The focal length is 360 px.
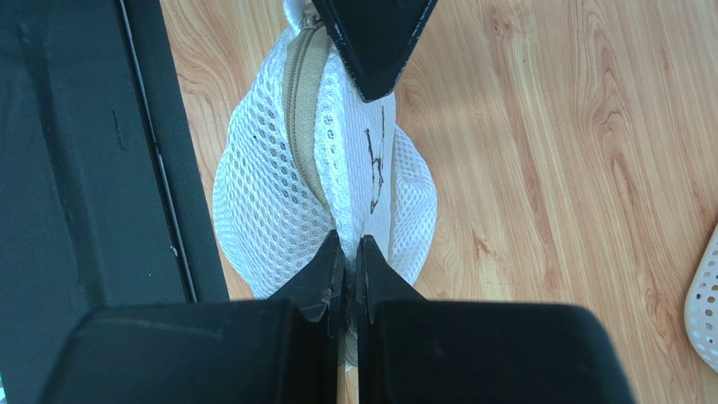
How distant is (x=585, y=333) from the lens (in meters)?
0.033

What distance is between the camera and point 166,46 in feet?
0.870

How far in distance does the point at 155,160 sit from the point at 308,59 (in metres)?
0.189

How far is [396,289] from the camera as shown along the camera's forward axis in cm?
8.8

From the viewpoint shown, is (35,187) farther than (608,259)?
No

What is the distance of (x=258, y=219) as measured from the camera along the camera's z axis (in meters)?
0.157

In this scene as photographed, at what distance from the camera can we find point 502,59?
0.317 m

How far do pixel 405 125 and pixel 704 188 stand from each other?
1.017 ft

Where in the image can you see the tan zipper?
(297,101)

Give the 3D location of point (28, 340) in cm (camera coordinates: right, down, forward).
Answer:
(-21.2, 9.1, 23.3)

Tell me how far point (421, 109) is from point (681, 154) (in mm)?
269

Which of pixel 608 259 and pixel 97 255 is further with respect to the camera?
pixel 608 259

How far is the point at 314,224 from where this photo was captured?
5.62 inches

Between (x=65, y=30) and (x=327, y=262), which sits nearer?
(x=327, y=262)

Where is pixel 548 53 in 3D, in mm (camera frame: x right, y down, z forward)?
(177, -134, 326)

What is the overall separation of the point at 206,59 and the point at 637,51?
393 millimetres

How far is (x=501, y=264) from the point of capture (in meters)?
0.305

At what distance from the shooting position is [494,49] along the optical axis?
1.035ft
